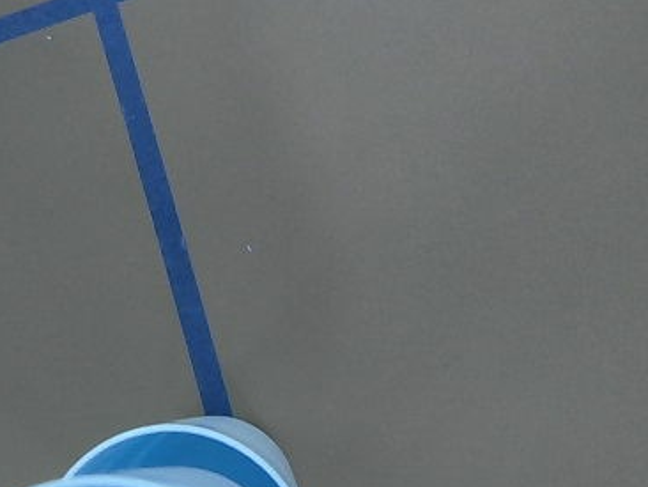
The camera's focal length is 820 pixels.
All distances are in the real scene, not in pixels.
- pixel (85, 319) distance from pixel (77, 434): 4.3 cm.
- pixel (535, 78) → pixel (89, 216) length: 17.4 cm.
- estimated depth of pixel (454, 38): 30.7 cm.
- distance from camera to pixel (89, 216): 30.6 cm.
